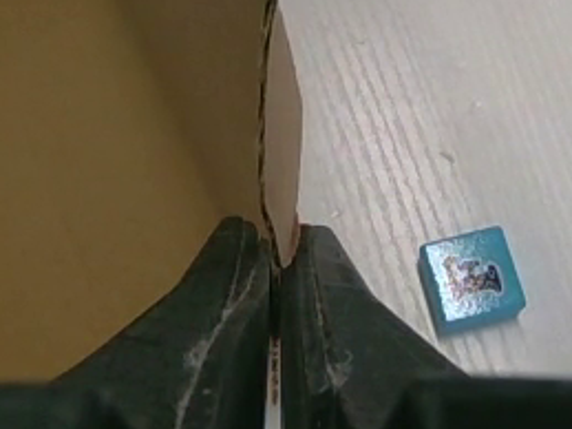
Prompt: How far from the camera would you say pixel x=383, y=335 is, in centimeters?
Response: Pixel x=383, y=335 sits about 9.4 cm away.

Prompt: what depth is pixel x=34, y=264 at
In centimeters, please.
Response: 31.7 cm.

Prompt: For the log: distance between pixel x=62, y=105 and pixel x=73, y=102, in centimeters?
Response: It comes to 0.5 cm.

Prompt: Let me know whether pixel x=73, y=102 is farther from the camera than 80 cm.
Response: no

